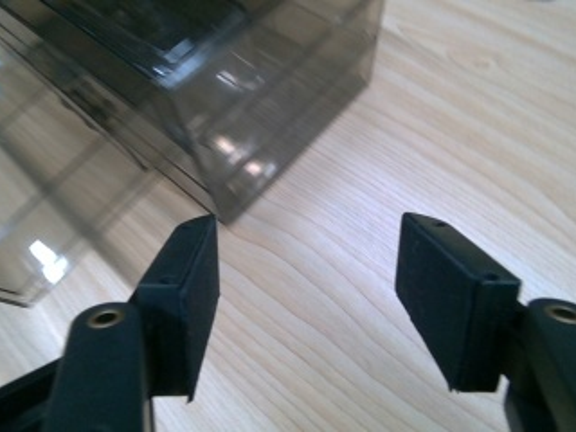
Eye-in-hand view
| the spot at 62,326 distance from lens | 20 centimeters |
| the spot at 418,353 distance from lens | 18 centimeters |
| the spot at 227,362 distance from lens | 19 centimeters |
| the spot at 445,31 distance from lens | 27 centimeters |
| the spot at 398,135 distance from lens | 24 centimeters |
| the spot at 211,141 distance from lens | 16 centimeters |
